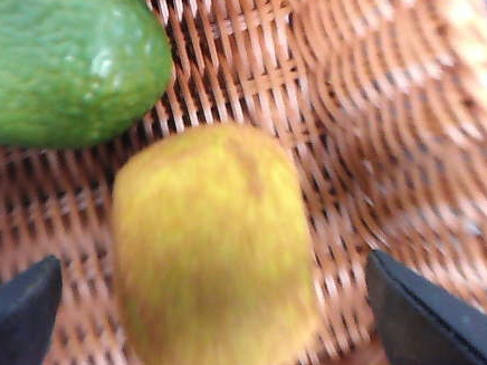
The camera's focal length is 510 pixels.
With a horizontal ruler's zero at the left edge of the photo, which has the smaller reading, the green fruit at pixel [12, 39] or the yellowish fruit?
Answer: the green fruit
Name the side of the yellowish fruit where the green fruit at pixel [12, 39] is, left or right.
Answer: left
